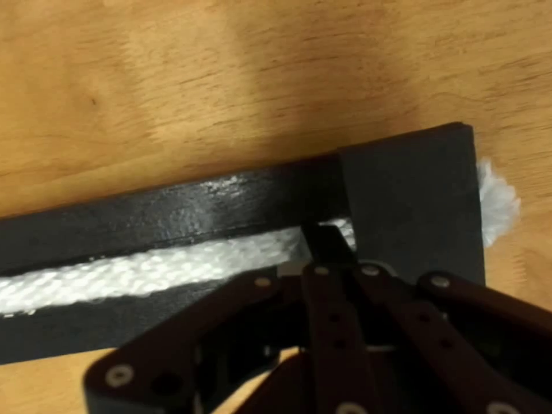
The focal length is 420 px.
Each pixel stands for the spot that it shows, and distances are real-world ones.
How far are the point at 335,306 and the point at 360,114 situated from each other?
13.0 centimetres

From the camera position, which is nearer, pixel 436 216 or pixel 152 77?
pixel 436 216

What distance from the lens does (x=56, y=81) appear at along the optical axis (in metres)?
0.207

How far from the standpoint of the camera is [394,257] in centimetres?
17.3

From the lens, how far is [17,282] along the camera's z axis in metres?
0.193

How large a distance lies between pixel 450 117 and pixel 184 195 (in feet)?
0.435

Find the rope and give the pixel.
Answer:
(78, 283)

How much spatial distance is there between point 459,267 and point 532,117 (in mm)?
89

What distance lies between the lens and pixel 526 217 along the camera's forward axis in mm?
224

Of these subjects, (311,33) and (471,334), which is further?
(311,33)

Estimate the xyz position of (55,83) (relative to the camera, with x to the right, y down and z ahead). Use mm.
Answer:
(-112, -63, 208)

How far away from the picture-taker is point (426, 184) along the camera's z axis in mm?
164

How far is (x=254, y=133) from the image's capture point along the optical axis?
0.213m

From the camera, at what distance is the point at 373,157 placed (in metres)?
0.159

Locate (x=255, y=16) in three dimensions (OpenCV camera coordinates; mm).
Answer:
(-10, -89, 198)

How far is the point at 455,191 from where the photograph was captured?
16.6cm

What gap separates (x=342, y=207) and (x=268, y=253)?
38mm

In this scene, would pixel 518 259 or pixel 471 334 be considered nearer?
pixel 471 334
